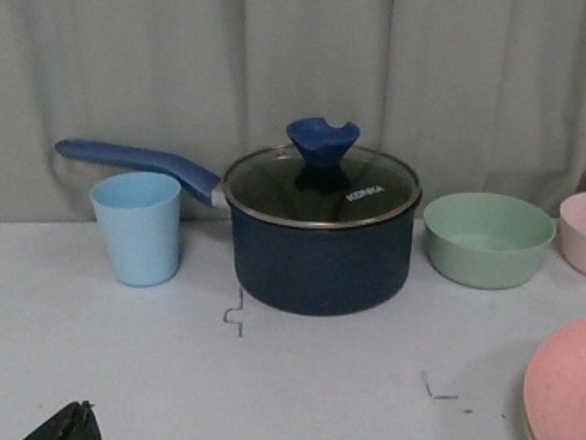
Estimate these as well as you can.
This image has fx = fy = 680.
1. Tell me how far into the scene pixel column 209, row 386 sits, measured from the camera. (Unit: inches)
19.4
2. Tell me how far into the scene pixel column 248, row 231 sits, measured from the camera. (Unit: inches)
21.9
3. Tell me how far into the scene pixel column 393, row 285 sits, measured from the camera. (Unit: inches)
23.0
